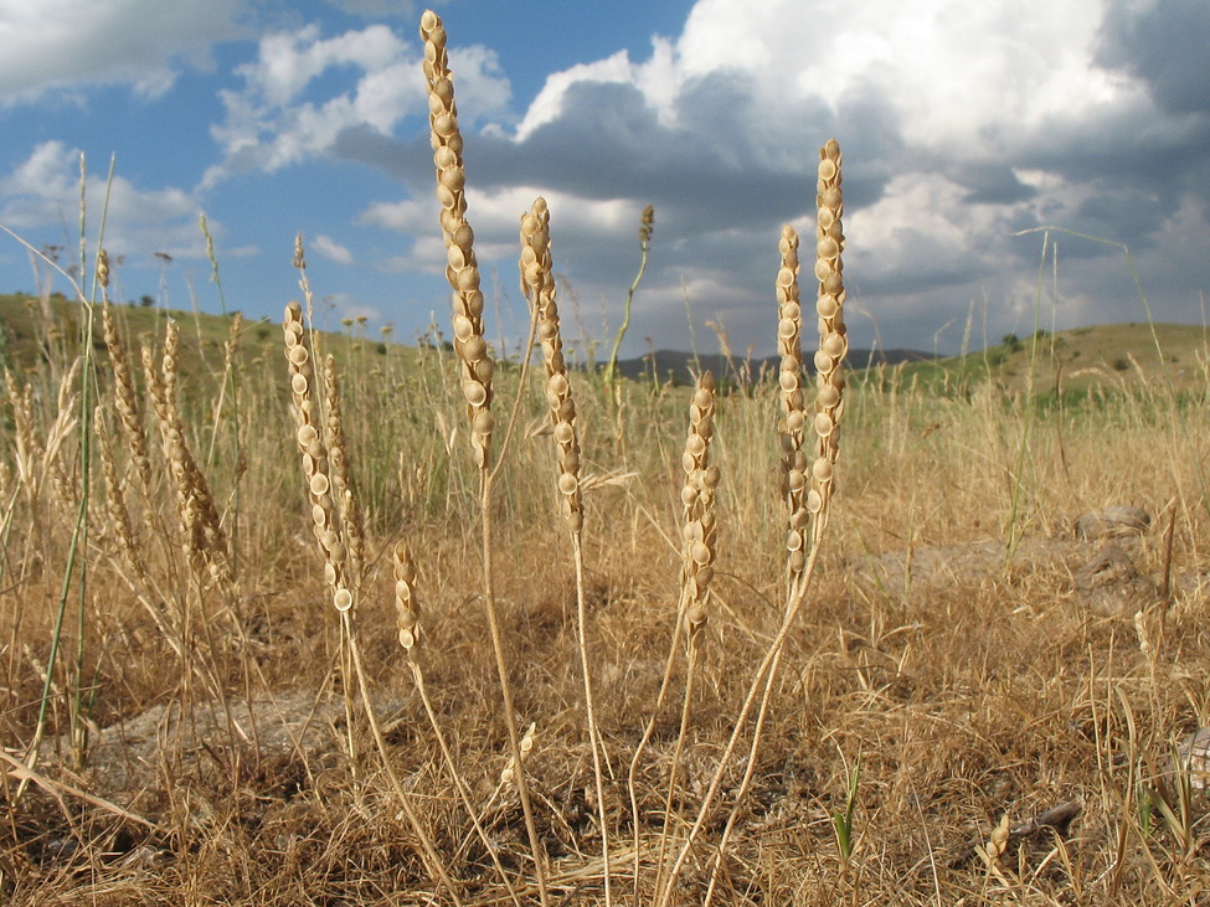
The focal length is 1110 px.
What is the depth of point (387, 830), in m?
0.505
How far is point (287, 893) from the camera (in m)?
0.469
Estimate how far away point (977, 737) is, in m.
0.548
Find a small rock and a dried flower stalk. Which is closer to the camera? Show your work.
Small rock: pixel (1115, 585), depth ≈ 75.7 cm
Dried flower stalk: pixel (459, 240), depth ≈ 26.9 cm
Compare the depths: 26.9 < 75.7
Closer: dried flower stalk
